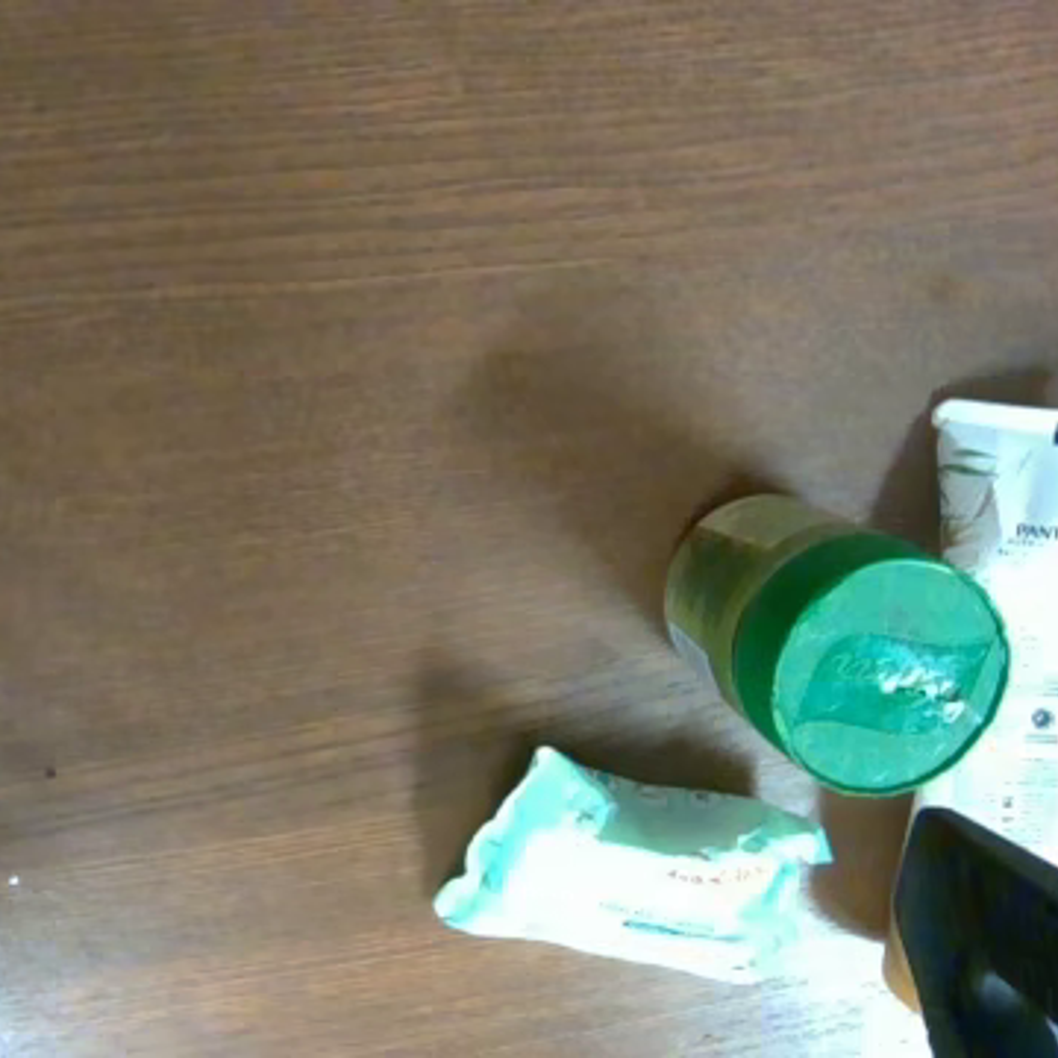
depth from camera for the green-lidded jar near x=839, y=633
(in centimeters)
around 23.9 centimeters

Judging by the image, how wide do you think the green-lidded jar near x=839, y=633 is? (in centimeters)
around 6.1 centimeters

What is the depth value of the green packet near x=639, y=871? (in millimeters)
around 300 millimeters

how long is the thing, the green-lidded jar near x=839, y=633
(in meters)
around 0.098 meters

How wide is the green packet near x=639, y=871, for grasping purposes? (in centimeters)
around 5.8 centimeters

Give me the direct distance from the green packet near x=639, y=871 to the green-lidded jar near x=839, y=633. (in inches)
around 4.3 inches

